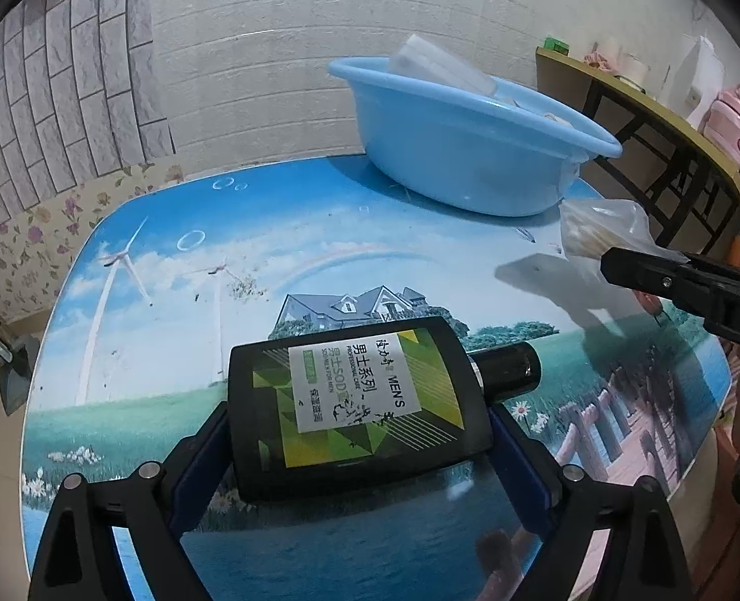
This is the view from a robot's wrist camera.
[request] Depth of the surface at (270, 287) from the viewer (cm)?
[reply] 16.1 cm.
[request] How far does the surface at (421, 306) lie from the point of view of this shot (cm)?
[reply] 15.9 cm.
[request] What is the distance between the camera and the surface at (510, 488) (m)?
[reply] 0.077 m.
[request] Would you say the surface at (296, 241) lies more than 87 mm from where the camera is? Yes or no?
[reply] Yes.
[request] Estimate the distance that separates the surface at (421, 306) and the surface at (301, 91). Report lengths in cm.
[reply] 61.5 cm.
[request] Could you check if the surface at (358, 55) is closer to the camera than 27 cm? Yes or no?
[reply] No.
